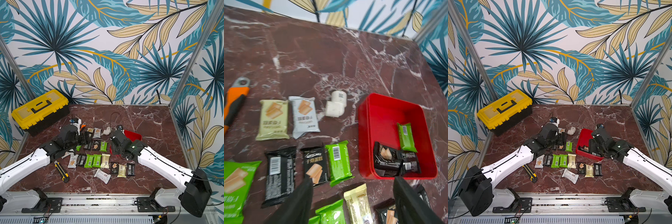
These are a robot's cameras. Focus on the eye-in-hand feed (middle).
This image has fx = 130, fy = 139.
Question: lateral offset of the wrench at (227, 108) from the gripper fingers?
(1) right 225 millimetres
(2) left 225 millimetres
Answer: 2

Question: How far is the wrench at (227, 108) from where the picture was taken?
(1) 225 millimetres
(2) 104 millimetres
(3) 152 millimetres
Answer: 1

